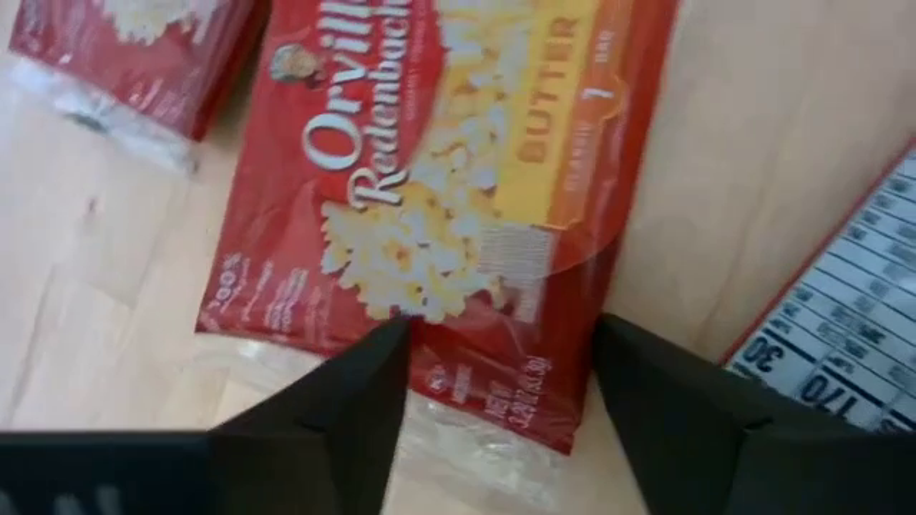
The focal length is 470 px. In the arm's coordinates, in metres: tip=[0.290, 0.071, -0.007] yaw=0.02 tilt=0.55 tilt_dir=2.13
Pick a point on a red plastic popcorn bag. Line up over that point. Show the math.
Red plastic popcorn bag: at (431, 198)
Where the gripper would land: (504, 343)
Offset right in the image ≈ -0.012 m
Offset up in the image ≈ 0.032 m
Image right, in the arm's axes = (cos(yaw), sin(yaw)) = (cos(0.02), sin(0.02)) = (1.000, 0.020)
Image up, in the arm's axes = (-sin(yaw), cos(yaw)) = (-0.020, 1.000)
Move = offset right · image right + offset up · image up = -0.012 · (1.000, 0.020) + 0.032 · (-0.020, 1.000) = (-0.013, 0.032) m
Target = tip + move = (0.290, 0.071) + (-0.013, 0.032) = (0.277, 0.103) m
Length of the move = √((-0.013)² + 0.032²) = 0.035 m
Lined up to begin with (within 0.02 m)? 0.035 ≥ 0.02, so no
